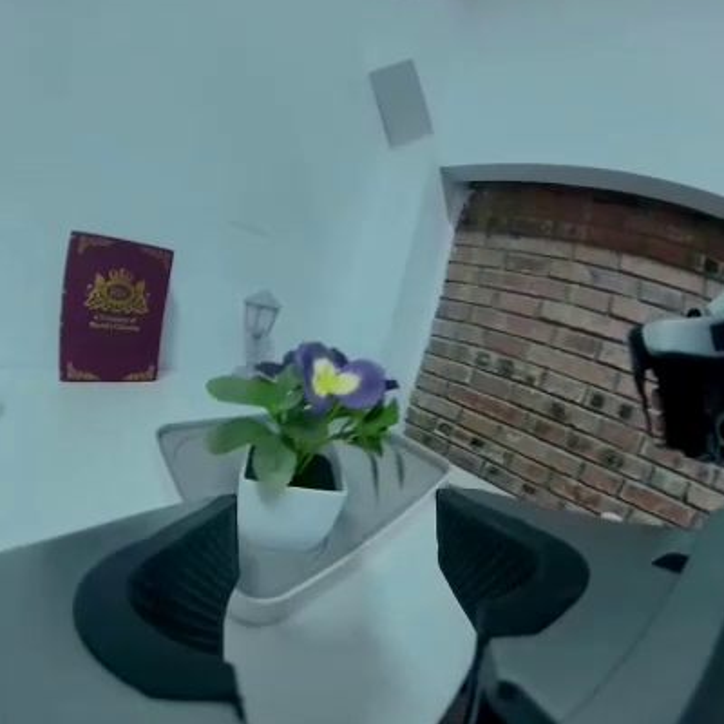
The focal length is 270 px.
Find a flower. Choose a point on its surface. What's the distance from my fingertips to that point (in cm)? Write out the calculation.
Where the fingertips would meet: pixel (350, 487), depth ≈ 11.0 cm
Flower: pixel (335, 381), depth ≈ 15.5 cm
Forward = object depth - fingertip depth = 15.5 - 11.0 = 4.5 cm
Right of the fingertips ≈ -0.6 cm
Down from the fingertips ≈ -4.2 cm
Total distance = √(forward² + right² + down²) = √(4.5² + (-0.6)² + (-4.2)²) = 6.2 cm
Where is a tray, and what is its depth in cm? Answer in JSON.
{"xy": [279, 583], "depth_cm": 14.2}
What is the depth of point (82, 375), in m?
0.327
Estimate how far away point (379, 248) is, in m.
0.702
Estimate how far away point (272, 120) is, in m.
0.447
